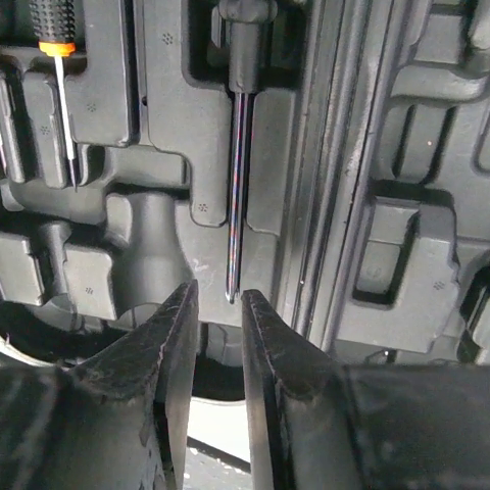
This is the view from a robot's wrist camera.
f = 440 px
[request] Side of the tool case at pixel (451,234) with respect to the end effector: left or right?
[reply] It's right for the tool case at pixel (451,234).
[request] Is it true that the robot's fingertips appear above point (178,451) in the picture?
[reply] Yes.
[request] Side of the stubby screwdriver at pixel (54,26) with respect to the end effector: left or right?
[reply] It's left for the stubby screwdriver at pixel (54,26).
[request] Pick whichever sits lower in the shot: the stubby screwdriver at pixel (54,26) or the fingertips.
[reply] The fingertips are lower in the shot.
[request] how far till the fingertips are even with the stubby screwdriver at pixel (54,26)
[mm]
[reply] About 63 mm.
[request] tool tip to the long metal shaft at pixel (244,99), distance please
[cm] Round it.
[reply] roughly 6 cm
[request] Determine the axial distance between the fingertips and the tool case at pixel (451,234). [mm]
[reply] It's 15 mm.
